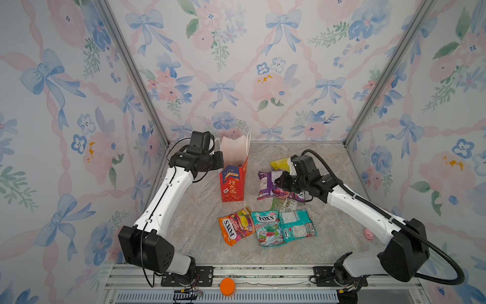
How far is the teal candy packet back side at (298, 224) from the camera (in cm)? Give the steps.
True size ≈ 12.6 cm
Opposite edges: (295, 210), (300, 238)
Size in pixels = √((300 − 295)² + (238 − 210)²) = 28 px
Focal length ≈ 190 px
Depth = focal length × true size ÷ size in pixels = 190 × 12.6 ÷ 28 = 85.5 cm
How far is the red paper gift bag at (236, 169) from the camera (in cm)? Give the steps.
True size ≈ 32.9 cm
Opposite edges: (233, 137), (240, 201)
Size in pixels = √((240 − 233)² + (201 − 137)²) = 64 px
Depth = focal length × true size ÷ size in pixels = 190 × 32.9 ÷ 64 = 97.7 cm
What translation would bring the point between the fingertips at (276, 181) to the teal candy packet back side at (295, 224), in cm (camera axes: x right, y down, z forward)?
9.2, 19.9, 3.5
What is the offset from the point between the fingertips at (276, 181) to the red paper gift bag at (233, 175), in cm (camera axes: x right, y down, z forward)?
-18.7, -2.8, -0.8
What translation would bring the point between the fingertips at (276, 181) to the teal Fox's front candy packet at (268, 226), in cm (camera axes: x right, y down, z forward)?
-2.9, 20.6, 2.9
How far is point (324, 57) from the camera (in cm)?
87.5
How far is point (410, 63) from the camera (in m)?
0.80
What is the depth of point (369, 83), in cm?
96.7
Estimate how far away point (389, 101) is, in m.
0.91
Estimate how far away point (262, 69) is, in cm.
91.8
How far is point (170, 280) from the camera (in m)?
0.74
